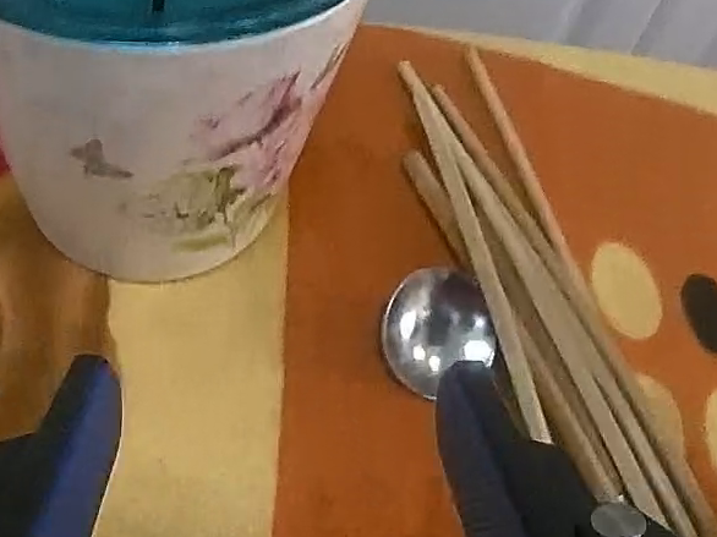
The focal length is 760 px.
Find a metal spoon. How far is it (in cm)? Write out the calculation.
Position in the image: (436, 332)
Edges: (383, 358), (484, 301)
Size in the image = √((484 − 383)² + (358 − 301)²) = 116 px
Actual size ≈ 3.6 cm
Depth = focal length × actual size / size in the image = 760 × 3.6 / 116 = 23.6 cm
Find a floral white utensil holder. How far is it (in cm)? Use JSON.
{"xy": [165, 147], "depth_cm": 17.4}
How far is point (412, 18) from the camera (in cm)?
67.1
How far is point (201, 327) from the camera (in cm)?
23.3
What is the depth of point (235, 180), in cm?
19.8
